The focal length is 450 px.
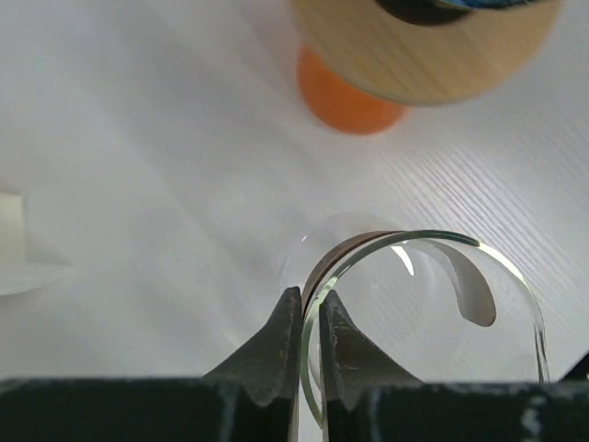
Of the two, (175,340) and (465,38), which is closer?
(465,38)

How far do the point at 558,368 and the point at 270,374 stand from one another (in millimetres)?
320

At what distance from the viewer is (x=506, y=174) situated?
32.1cm

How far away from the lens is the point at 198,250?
31.2 cm

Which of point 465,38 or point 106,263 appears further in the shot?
point 106,263

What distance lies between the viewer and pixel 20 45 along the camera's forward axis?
0.316 meters

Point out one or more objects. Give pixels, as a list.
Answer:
- glass wall (442, 251)

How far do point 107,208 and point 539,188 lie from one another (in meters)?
0.305

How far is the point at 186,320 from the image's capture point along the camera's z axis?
0.309m

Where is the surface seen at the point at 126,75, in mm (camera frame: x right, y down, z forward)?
(-113, -98, 317)

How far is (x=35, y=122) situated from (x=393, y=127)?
24.3 cm

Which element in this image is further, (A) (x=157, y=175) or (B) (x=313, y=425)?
(A) (x=157, y=175)

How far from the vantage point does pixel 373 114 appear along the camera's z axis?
296mm

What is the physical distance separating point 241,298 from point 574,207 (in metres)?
0.251

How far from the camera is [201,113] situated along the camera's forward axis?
0.317 metres

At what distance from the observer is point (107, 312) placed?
1.011 feet

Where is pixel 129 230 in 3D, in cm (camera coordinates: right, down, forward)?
(-11.1, 0.7, 31.2)

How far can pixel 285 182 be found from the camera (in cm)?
31.6
